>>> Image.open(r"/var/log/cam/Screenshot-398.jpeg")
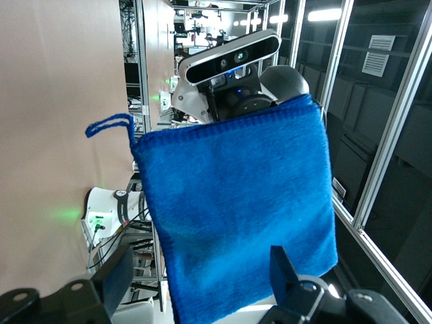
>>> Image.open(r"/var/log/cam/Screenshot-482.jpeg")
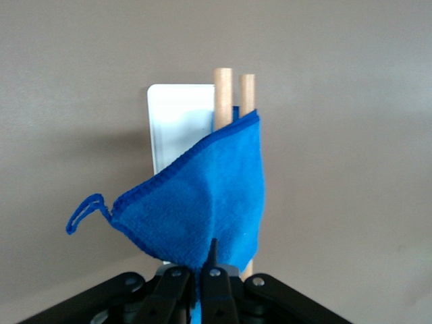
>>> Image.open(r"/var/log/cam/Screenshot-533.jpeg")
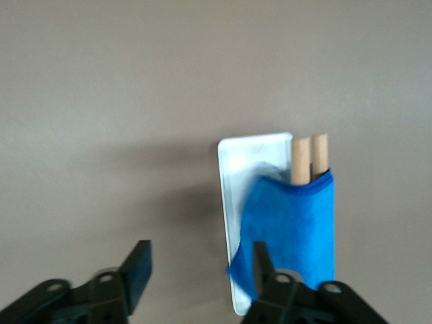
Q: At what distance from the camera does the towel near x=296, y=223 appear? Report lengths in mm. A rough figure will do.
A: 231
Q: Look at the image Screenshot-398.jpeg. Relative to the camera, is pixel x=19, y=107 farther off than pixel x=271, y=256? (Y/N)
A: Y
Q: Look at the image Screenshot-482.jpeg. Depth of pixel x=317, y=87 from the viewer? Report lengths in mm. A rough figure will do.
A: 433
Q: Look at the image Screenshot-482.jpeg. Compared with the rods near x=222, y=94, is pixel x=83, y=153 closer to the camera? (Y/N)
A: N
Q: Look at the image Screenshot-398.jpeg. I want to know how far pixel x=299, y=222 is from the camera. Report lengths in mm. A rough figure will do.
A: 163
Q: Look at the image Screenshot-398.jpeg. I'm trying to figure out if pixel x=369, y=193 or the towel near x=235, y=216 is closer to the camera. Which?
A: towel near x=235, y=216
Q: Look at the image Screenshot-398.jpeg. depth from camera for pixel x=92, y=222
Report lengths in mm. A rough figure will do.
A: 972
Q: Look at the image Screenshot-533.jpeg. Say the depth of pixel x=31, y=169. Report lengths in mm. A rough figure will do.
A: 286
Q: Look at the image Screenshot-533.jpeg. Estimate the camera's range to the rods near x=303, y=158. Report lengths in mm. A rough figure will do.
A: 220
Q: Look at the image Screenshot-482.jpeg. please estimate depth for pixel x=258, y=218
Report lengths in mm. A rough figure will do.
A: 202
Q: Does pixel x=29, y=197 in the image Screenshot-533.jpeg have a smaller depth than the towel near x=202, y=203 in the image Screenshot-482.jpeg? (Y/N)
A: N
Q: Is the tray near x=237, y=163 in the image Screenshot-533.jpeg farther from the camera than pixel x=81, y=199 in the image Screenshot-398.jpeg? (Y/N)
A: N
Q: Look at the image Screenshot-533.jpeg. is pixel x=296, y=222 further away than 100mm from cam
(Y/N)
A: Y
